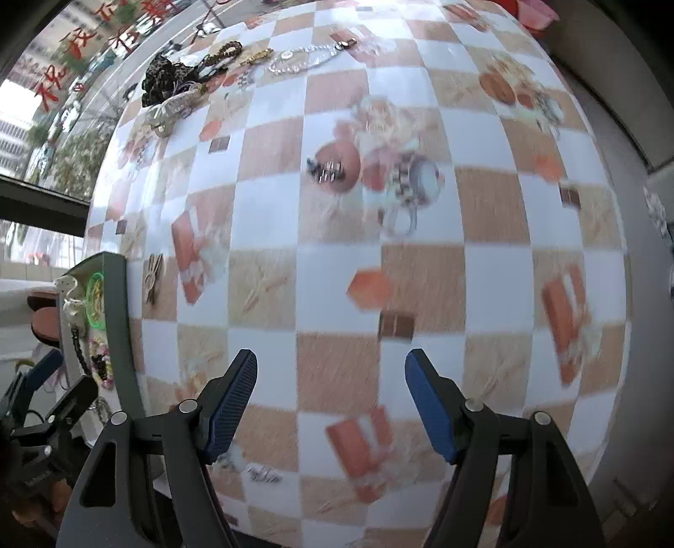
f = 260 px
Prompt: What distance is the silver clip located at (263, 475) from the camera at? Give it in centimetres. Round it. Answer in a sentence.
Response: The silver clip located at (263, 475) has a depth from the camera of 20 centimetres.

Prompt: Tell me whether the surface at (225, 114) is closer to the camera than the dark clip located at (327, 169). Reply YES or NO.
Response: NO

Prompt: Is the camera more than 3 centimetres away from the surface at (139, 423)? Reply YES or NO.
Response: YES

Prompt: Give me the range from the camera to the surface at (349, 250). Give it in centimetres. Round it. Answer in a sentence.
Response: Along the camera's viewing axis, the surface at (349, 250) is 19 centimetres out.

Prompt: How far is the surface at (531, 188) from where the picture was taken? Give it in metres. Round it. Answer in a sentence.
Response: Relative to the camera, the surface at (531, 188) sits at a depth of 0.16 metres.

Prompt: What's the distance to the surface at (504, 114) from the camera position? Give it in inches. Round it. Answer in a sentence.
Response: In camera coordinates, the surface at (504, 114) has a depth of 7 inches.

